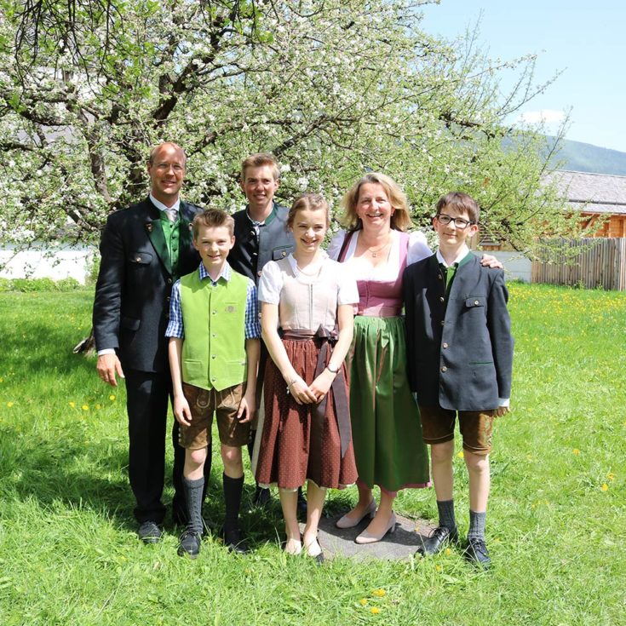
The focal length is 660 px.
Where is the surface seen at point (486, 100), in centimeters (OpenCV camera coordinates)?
(275, -335, 1042)

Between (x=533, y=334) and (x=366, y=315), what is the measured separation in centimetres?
745

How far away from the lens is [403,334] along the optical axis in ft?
11.7

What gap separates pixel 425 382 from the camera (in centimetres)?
342

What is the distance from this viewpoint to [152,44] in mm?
6137

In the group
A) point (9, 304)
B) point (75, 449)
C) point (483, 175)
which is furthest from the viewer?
point (9, 304)

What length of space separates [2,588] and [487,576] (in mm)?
2323

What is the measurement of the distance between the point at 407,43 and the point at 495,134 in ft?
8.71

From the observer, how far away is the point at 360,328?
356 cm

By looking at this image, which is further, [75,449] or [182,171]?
[75,449]

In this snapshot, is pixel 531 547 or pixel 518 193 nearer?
pixel 531 547

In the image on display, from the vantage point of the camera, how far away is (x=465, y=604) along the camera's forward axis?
10.0 feet

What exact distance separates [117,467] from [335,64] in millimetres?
4426

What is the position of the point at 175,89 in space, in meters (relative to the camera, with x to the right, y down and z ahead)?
(-1.44, -2.34, 6.89)

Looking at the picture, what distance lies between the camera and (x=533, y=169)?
36.0 feet

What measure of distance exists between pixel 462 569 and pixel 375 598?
54 centimetres

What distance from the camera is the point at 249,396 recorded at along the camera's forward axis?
3.38m

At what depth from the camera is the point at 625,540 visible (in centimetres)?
379

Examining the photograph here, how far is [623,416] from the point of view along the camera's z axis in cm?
614

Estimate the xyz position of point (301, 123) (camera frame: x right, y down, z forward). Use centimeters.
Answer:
(-12, -195, 676)

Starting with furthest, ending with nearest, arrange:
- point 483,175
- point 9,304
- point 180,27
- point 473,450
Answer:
point 9,304 → point 483,175 → point 180,27 → point 473,450

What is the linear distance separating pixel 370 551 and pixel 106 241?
219cm

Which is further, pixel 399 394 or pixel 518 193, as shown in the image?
pixel 518 193
